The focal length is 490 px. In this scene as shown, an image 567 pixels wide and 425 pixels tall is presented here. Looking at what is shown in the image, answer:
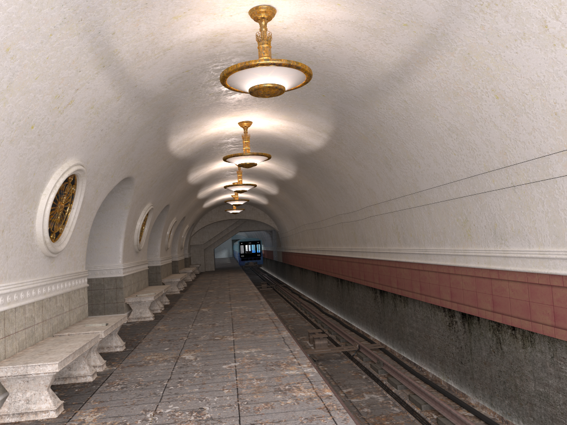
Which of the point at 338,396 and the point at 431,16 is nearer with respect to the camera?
the point at 431,16

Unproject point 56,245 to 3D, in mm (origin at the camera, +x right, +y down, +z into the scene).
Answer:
(-2808, 415, 6081)

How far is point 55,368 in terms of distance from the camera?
4.48 metres

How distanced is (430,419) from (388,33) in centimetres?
499

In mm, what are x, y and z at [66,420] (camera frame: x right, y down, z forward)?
(-1944, 1860, 4393)

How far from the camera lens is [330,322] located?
1357cm

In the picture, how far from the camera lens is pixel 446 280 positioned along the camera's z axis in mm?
7721

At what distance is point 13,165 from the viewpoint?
15.1 feet

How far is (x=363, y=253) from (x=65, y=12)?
9.50 meters

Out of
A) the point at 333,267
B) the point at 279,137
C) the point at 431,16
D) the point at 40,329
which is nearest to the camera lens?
the point at 431,16

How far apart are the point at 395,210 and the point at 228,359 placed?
4.68 meters

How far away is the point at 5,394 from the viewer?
15.4 ft

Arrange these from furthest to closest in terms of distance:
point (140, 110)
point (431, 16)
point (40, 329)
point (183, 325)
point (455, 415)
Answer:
1. point (183, 325)
2. point (140, 110)
3. point (455, 415)
4. point (40, 329)
5. point (431, 16)

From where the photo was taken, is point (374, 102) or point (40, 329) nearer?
point (40, 329)

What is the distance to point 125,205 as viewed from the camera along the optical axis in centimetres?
1006

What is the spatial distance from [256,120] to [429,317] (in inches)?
200

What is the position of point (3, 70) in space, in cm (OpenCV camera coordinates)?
(-214, -109, 375)

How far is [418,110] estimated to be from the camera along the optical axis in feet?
21.5

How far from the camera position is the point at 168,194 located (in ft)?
45.3

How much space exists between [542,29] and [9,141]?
4668 millimetres

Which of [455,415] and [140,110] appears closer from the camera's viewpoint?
[455,415]

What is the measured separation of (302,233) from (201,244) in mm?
10329

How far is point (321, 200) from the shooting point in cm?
1490
